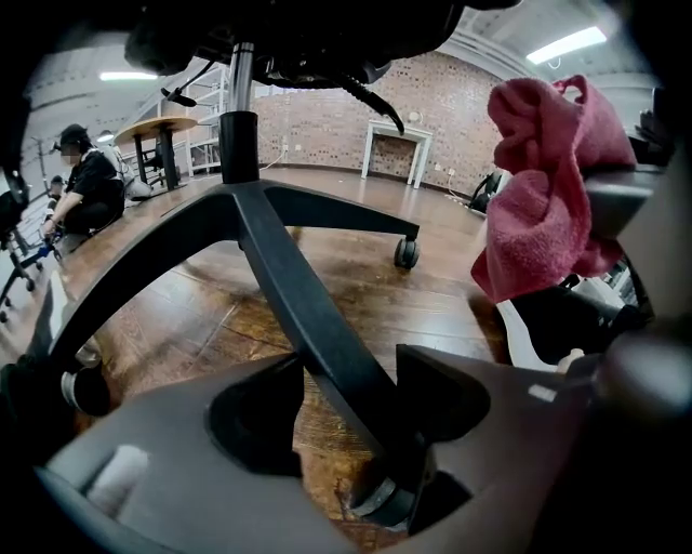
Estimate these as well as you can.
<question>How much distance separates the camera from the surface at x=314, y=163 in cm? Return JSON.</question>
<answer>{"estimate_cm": 247.7}</answer>
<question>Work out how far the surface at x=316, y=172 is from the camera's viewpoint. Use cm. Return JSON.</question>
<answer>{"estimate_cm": 202.0}</answer>
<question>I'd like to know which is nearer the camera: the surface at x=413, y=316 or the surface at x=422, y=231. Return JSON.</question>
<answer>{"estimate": "surface at x=413, y=316"}</answer>
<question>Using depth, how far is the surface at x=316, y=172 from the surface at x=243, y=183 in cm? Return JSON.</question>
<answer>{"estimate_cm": 224.0}</answer>
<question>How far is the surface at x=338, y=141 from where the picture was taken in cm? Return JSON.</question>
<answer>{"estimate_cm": 221.6}</answer>
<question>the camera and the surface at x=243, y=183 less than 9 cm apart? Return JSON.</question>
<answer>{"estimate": false}</answer>
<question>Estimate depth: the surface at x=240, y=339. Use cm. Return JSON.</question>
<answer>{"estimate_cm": 19.0}</answer>
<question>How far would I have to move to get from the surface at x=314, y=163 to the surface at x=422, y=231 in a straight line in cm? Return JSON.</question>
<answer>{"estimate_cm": 267.7}</answer>
